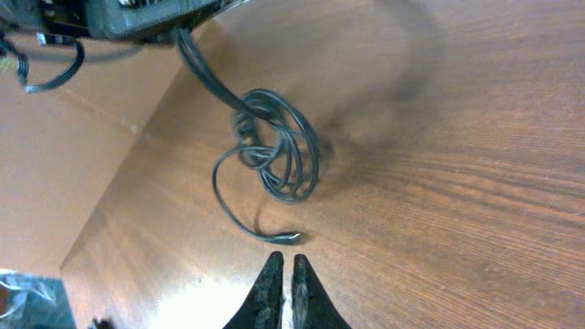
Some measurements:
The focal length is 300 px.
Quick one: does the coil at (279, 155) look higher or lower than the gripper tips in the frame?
higher

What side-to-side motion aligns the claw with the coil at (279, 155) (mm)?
16 to the left

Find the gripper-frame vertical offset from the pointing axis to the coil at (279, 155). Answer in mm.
81 down

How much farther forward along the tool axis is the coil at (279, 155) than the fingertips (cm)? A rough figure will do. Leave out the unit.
29

